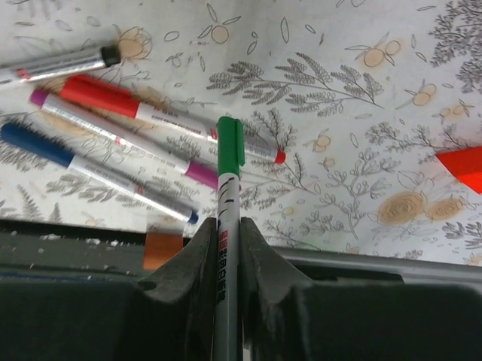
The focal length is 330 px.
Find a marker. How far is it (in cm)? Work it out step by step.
Position in the image: (17, 135)
Endpoints: (1, 128), (197, 218)
Size in pixels = sqrt((197 - 1)^2 + (218 - 128)^2) = 216 px
Physical size: about 14.1 cm
Distance = focal length * physical size / size in pixels = 330 * 14.1 / 216 = 21.5 cm
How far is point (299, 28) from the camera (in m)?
0.17
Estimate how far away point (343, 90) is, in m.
0.20
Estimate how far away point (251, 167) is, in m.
0.23
